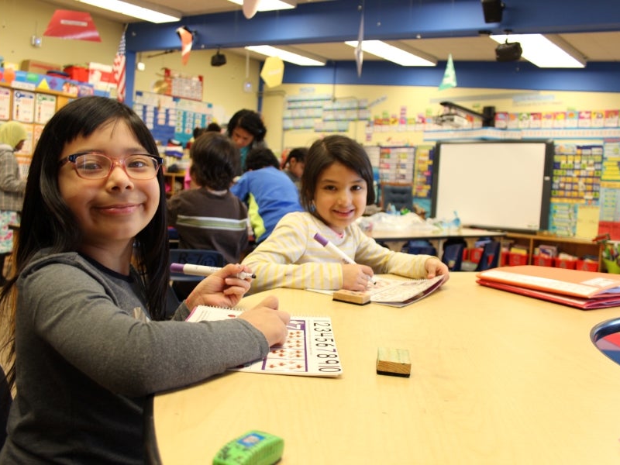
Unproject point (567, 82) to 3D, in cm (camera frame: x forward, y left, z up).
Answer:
(721, -325, 189)

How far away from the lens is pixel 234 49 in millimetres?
8892

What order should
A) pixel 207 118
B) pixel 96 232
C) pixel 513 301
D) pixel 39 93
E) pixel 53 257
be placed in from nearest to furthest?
pixel 53 257 → pixel 96 232 → pixel 513 301 → pixel 39 93 → pixel 207 118

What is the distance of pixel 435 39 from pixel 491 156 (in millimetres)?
1822

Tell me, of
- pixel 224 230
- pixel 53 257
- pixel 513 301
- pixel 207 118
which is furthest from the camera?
pixel 207 118

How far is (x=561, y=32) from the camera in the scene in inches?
196

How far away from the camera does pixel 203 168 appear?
279cm

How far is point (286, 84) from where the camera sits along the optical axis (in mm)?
9519

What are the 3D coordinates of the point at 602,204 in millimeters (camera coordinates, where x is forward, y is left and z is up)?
(7029, -3591, 347)

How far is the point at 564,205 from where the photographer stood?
23.8 ft

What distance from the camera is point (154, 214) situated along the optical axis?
3.60 feet

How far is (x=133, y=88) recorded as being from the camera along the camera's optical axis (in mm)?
7904

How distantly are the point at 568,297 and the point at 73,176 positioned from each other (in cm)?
122

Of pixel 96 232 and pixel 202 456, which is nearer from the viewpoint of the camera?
pixel 202 456

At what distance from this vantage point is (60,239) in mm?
895

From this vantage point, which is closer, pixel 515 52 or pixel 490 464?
pixel 490 464

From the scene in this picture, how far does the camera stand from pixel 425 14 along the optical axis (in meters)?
5.55

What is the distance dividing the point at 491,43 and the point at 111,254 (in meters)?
6.55

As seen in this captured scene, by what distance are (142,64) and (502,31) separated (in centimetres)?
490

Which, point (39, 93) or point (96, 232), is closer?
point (96, 232)

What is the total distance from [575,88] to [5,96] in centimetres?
683

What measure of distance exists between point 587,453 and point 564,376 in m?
0.27

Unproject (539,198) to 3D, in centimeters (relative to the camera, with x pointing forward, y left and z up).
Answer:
(734, -295, 44)
